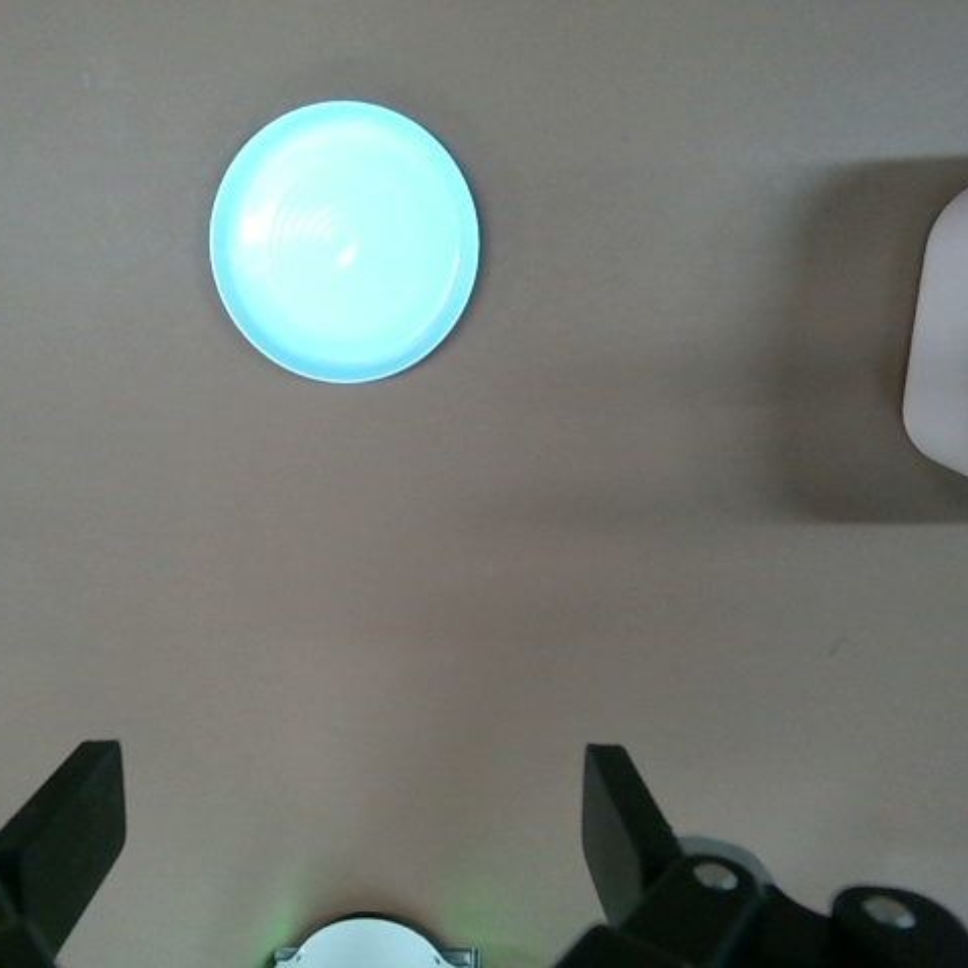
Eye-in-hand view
Planning a pinch grasp on the light blue plate near (343, 212): how wide is it, in cm? Roughly is fine. Answer in JSON.
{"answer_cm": 18}
Tell me the distance between the camera and the light blue plate near (343, 212). Use cm. Roughly is fine. Answer in JSON.
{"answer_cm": 54}
